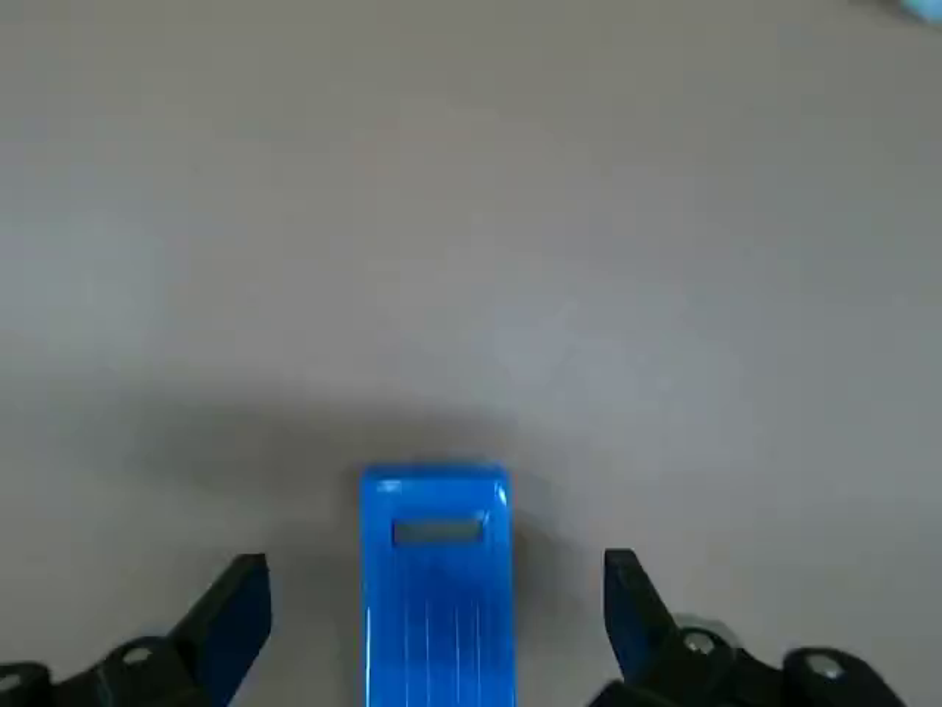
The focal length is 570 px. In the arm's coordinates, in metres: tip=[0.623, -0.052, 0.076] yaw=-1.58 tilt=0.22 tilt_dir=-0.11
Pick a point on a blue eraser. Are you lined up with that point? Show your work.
Blue eraser: pixel (436, 582)
Going straight down, the gripper lands at: (445, 530)
Gap right in the image ≈ -0.003 m
Gap up in the image ≈ -0.017 m
Image right, in the arm's axes = (cos(yaw), sin(yaw)) = (cos(-1.58), sin(-1.58)) = (-0.009, -1.000)
Image up, in the arm's axes = (-sin(yaw), cos(yaw)) = (1.000, -0.009)
Move = gap right × image right + gap up × image up = -0.003 × (-0.009, -1.000) + (-0.017) × (1.000, -0.009) = (-0.017, 0.003) m
Goal = tip + move = (0.623, -0.052) + (-0.017, 0.003) = (0.606, -0.049) m
Distance to move = √((-0.017)² + 0.003²) = 0.017 m
Lined up (within 0.02 m)? 0.017 < 0.02, so yes
